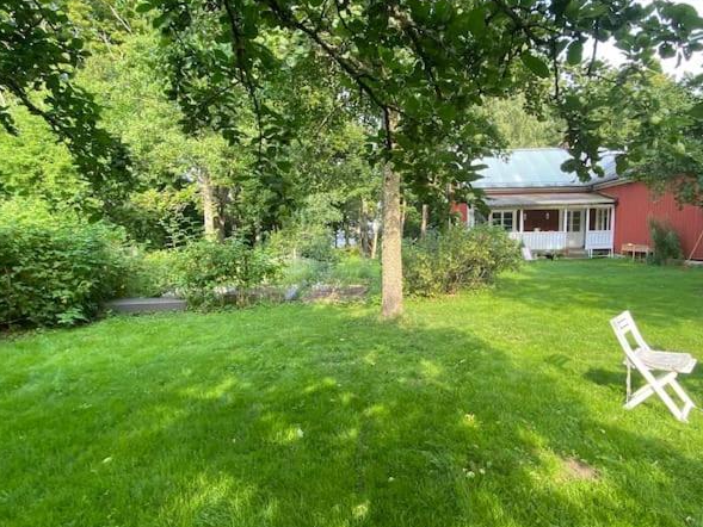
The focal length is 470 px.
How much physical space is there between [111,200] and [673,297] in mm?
10618

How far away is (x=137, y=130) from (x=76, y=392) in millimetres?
10373

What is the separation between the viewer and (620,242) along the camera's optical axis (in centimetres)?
2182

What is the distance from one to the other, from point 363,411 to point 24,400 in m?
3.25

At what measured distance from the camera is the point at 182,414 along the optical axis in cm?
409

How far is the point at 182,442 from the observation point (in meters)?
3.52

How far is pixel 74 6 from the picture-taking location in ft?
19.9

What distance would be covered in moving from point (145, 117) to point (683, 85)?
1420 cm

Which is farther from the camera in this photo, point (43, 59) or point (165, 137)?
point (165, 137)

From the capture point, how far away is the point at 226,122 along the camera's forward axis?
2.75m

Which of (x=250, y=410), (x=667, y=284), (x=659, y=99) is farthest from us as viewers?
(x=667, y=284)

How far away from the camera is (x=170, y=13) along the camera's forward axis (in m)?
2.63

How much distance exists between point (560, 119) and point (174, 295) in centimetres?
959

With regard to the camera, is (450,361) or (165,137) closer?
(450,361)

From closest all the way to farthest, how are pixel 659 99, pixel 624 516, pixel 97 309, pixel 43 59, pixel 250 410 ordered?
pixel 659 99 < pixel 624 516 < pixel 43 59 < pixel 250 410 < pixel 97 309

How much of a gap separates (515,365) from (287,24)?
14.4ft

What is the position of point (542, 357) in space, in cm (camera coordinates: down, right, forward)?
(116, 236, 553)

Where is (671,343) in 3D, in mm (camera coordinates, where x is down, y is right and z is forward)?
(1100, 4353, 5994)

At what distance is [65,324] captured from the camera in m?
8.22

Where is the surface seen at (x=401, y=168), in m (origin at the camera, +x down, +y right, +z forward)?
(-0.43, 0.24, 2.19)

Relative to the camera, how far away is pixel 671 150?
5.49ft

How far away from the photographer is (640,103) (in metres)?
1.59

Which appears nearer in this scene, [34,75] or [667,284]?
[34,75]
